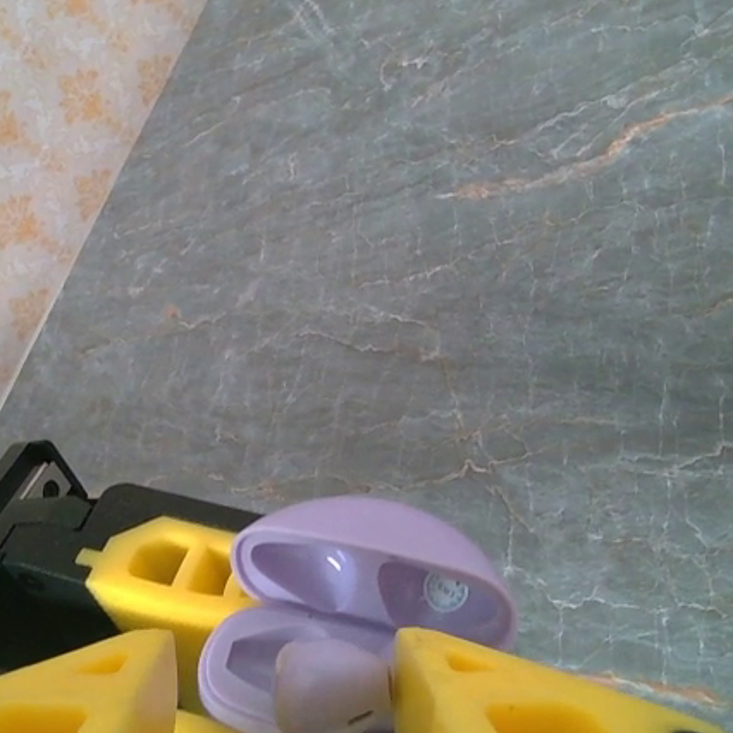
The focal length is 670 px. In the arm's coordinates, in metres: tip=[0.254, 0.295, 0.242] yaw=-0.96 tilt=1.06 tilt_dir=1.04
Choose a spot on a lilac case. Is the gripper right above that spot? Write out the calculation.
Lilac case: pixel (353, 570)
Spot straight below the gripper: (300, 661)
Gap right in the picture: about 0.002 m
Gap up in the picture: about 0.015 m
Picture right, in the arm's axes = (cos(yaw), sin(yaw)) = (cos(-0.96), sin(-0.96)) = (0.574, -0.819)
Picture up, in the arm's axes = (-sin(yaw), cos(yaw)) = (0.819, 0.574)
Move = gap right * picture right + gap up * picture up = 0.002 * (0.574, -0.819) + 0.015 * (0.819, 0.574) = (0.013, 0.007) m
New position = tip + move = (0.254, 0.295) + (0.013, 0.007) = (0.267, 0.302) m
Length of the move = sqrt(0.013^2 + 0.007^2) = 0.015 m
Lined up (within 0.02 m)? 0.015 < 0.02, so yes
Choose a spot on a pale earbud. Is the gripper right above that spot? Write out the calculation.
Pale earbud: pixel (331, 690)
Spot straight below the gripper: (300, 661)
Gap right in the picture: about 0.004 m
Gap up in the picture: about -0.004 m
Picture right, in the arm's axes = (cos(yaw), sin(yaw)) = (cos(-0.96), sin(-0.96)) = (0.574, -0.819)
Picture up, in the arm's axes = (-sin(yaw), cos(yaw)) = (0.819, 0.574)
Move = gap right * picture right + gap up * picture up = 0.004 * (0.574, -0.819) + (-0.004) * (0.819, 0.574) = (-0.001, -0.006) m
New position = tip + move = (0.254, 0.295) + (-0.001, -0.006) = (0.253, 0.289) m
Length of the move = sqrt((-0.001)^2 + (-0.006)^2) = 0.006 m
Lined up (within 0.02 m)? 0.006 < 0.02, so yes
